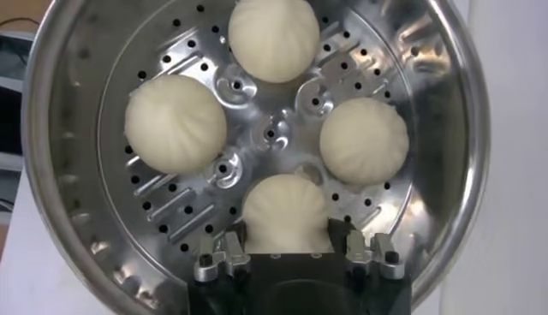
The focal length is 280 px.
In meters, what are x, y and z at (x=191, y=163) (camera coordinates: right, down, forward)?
(-0.062, 0.000, 0.205)

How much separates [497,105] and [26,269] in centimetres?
69.6

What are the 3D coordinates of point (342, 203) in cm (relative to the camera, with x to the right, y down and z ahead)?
(6.0, 3.7, 25.8)

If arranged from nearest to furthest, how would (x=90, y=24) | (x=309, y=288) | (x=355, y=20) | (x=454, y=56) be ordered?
(x=309, y=288), (x=90, y=24), (x=454, y=56), (x=355, y=20)

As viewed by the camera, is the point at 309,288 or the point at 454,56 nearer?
the point at 309,288

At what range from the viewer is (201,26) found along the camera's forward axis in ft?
0.80

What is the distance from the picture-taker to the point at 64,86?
0.18 metres

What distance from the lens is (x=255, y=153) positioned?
246 mm

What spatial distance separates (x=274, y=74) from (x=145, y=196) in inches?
5.69

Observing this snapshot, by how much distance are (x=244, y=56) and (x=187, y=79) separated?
48 mm

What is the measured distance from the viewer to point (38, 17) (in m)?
1.04

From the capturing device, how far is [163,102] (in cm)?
19.0

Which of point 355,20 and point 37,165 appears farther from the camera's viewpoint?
point 355,20

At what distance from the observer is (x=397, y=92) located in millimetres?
254

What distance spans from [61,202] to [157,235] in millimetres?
82

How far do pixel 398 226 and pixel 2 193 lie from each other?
3.419ft

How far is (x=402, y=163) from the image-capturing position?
22.7 cm

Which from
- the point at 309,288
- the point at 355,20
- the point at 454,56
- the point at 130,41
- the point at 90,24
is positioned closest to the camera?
the point at 309,288

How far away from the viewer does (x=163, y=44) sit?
23.8cm

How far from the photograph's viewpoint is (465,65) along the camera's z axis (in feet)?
0.66

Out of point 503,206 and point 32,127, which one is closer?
point 32,127

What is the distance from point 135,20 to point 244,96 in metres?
0.10

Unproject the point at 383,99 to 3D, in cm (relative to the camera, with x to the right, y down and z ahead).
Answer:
(9.7, -5.7, 25.6)
